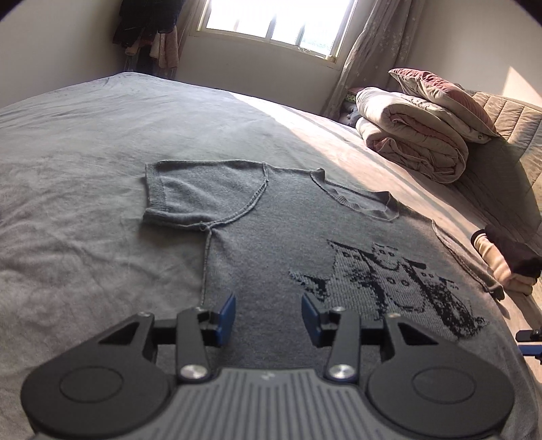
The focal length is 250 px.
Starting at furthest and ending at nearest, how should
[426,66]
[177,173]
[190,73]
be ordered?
1. [190,73]
2. [426,66]
3. [177,173]

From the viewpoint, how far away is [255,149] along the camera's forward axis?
486mm

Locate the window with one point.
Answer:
(274, 24)

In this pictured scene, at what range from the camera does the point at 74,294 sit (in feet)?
0.456

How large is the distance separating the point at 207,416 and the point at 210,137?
51.1cm

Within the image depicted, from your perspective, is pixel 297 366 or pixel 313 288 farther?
pixel 313 288

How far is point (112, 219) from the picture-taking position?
0.697 feet

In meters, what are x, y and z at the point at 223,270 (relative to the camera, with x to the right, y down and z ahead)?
(-0.034, 0.026, 0.196)

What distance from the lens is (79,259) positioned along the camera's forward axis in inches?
6.42

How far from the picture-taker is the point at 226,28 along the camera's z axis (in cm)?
181.7

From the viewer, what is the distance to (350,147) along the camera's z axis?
81.0 centimetres

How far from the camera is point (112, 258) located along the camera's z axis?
0.178 meters

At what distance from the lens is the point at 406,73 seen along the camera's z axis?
1.008 m

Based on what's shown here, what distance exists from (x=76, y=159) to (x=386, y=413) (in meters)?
0.414

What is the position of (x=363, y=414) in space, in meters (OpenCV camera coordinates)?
(0.022, 0.039, 0.043)

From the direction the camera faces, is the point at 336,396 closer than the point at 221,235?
Yes

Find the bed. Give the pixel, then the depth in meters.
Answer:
[84, 152], 0.299 meters

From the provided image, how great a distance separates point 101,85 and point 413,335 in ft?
4.372

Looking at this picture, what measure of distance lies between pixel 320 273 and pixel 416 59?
255.6 centimetres
